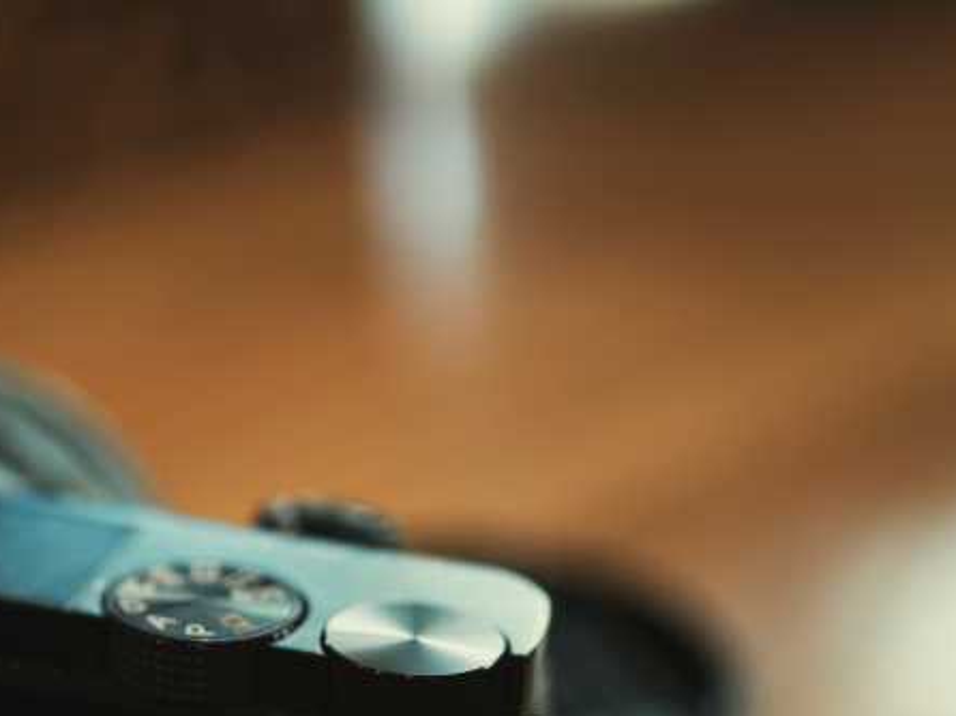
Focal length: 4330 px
<question>Could you tell me how long the camera control dial seen at (196, 624) is in the real world, in m? Just the number.</question>
<answer>0.017</answer>
<question>What's the depth of the camera control dial seen at (196, 624) in this frame, in m? Just the number.</question>
<answer>0.368</answer>
